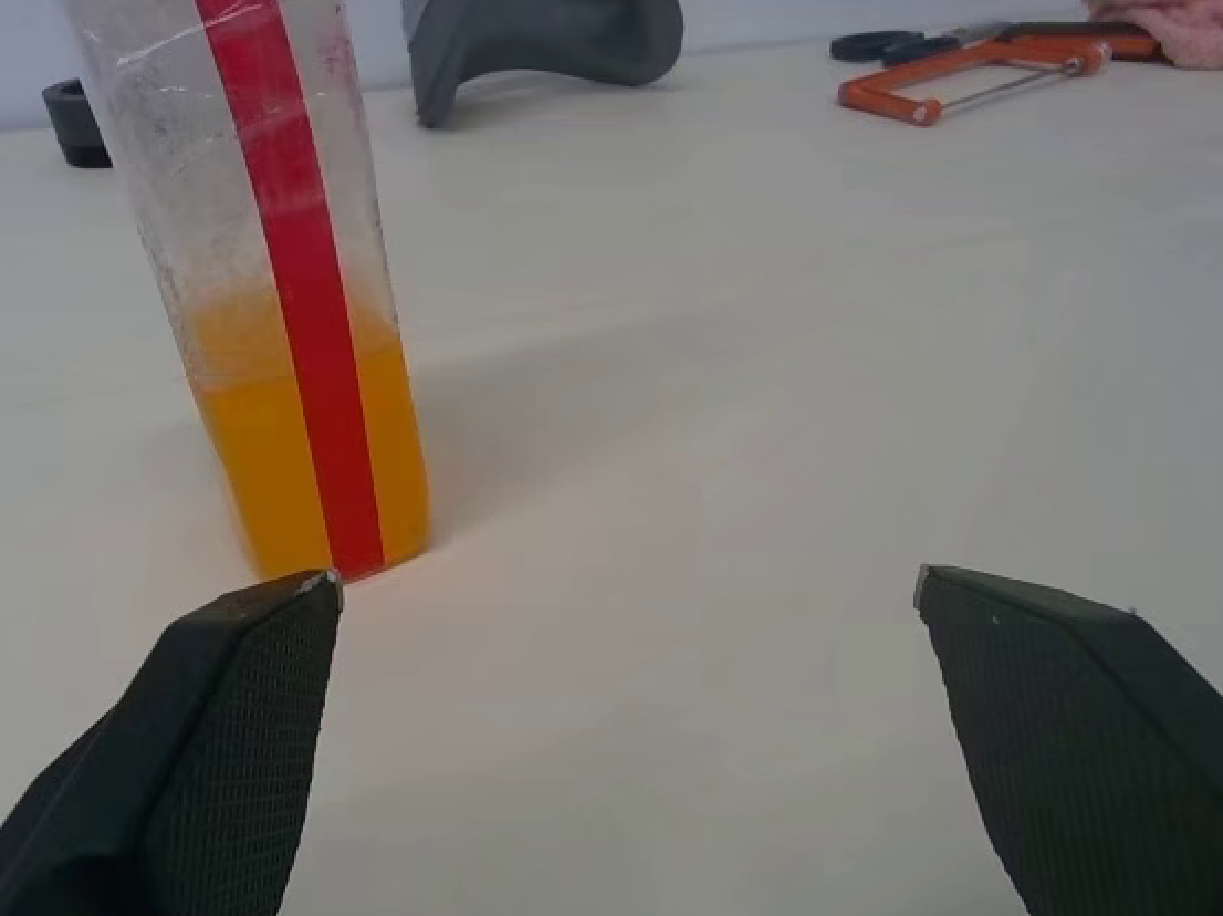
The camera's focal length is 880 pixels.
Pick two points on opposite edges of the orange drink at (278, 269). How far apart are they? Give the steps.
Physical span ≈ 4.4 cm
Opposite edges: (159, 293), (383, 248)
Span in the image = √((383 - 159)² + (293 - 248)²) = 228 px
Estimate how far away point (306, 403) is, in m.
0.184
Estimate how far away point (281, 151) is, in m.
0.159
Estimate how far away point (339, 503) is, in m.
0.199
